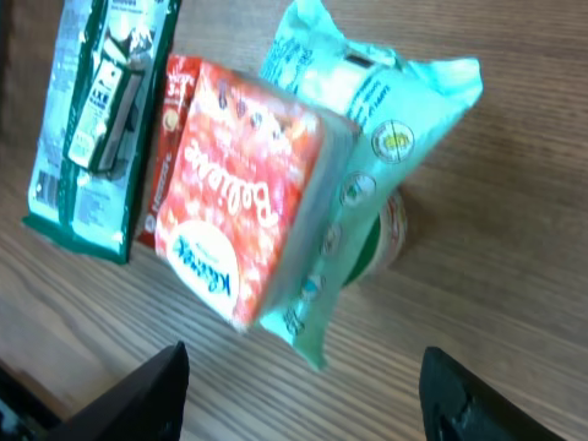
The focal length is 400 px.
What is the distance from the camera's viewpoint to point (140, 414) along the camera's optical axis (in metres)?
0.070

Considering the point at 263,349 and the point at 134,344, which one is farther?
the point at 134,344

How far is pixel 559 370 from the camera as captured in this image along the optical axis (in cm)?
19.9

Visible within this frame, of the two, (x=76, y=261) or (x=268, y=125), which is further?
(x=76, y=261)

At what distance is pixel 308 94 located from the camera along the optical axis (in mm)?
134

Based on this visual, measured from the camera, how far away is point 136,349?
0.355 m

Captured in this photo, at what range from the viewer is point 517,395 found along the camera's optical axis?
0.684 feet

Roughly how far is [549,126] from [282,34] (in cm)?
14.5

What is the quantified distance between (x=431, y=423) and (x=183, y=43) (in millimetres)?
318

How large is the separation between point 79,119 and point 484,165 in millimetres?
327

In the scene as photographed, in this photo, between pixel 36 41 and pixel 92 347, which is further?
pixel 36 41

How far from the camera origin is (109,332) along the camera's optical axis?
37.3 cm

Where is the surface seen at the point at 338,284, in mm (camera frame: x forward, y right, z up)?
(149, 17, -24)

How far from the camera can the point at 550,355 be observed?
0.201m

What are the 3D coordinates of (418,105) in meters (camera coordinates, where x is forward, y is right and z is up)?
(0.120, 0.038, 0.035)

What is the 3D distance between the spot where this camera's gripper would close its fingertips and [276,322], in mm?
60

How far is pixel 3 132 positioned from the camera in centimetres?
45.0

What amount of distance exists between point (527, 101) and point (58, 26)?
423mm

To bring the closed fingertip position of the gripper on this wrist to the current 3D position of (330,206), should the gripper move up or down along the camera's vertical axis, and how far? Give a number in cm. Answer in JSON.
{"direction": "up", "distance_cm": 3.9}

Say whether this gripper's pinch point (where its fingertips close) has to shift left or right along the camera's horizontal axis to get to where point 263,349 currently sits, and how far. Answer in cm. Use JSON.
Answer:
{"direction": "left", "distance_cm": 2.4}

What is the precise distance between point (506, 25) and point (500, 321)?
158mm

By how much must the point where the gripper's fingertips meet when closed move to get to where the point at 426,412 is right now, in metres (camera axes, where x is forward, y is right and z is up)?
(-0.005, 0.028, -0.009)

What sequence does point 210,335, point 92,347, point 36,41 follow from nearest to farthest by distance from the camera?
point 210,335 < point 92,347 < point 36,41

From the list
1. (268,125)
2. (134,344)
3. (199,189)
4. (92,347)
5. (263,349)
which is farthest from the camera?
(92,347)

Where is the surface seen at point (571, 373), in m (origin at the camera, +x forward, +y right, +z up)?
(0.196, 0.141, -0.077)

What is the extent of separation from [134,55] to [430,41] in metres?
0.225

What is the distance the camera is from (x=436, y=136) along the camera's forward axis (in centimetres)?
12.2
